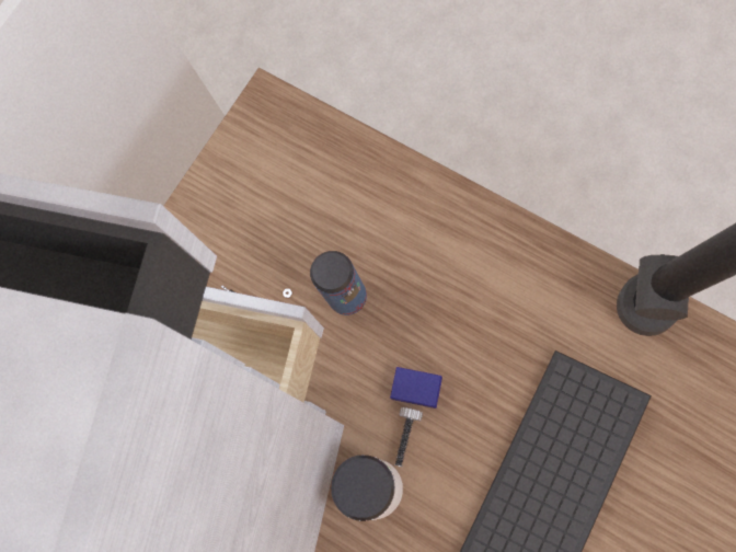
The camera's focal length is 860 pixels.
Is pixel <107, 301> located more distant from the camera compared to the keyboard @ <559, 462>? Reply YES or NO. NO.
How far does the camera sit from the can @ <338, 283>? It's about 101.8 cm away.
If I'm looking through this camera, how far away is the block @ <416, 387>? The camera is 108.5 cm from the block @ <416, 387>.
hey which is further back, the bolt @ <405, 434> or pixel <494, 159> Pixel <494, 159> is the farther one.
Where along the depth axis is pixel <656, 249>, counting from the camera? Its depth is about 204.8 cm.
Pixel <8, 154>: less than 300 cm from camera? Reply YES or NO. YES.
